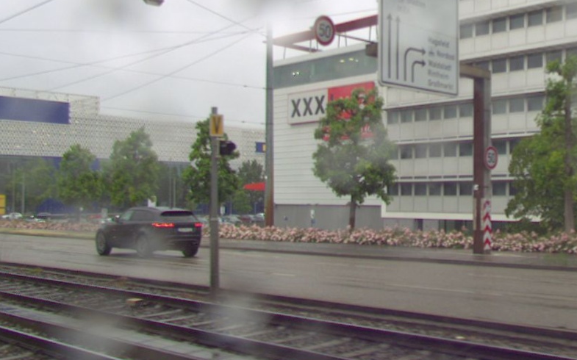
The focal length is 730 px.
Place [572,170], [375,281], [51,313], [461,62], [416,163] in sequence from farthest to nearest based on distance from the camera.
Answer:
[416,163] → [572,170] → [461,62] → [375,281] → [51,313]

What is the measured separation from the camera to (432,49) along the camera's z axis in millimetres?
20603

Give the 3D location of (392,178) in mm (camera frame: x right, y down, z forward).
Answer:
(4546, -86, 31540)

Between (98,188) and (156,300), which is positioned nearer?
(156,300)

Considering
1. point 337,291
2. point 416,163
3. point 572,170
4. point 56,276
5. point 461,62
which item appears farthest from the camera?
point 416,163

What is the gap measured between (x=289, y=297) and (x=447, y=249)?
1391cm

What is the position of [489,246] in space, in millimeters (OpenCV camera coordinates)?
(6427, 2074, 22789)

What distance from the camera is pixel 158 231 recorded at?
79.9 ft

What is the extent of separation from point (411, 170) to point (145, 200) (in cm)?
2640

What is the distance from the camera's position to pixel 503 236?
25.1 m

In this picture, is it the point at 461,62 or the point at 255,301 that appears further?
the point at 461,62

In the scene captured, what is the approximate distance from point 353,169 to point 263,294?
64.5 feet

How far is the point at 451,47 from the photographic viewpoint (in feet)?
69.5

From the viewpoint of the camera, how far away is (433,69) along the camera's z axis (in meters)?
20.7

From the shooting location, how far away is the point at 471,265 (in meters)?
21.1

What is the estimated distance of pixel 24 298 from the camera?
1549 cm

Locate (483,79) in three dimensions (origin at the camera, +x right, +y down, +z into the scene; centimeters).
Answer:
(621, -311, 2268)

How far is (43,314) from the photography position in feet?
42.4

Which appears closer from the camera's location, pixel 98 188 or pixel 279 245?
pixel 279 245

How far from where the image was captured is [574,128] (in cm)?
2395

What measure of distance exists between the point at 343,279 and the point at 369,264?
18.5ft

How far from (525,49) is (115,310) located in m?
51.8

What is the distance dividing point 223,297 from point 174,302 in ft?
3.71
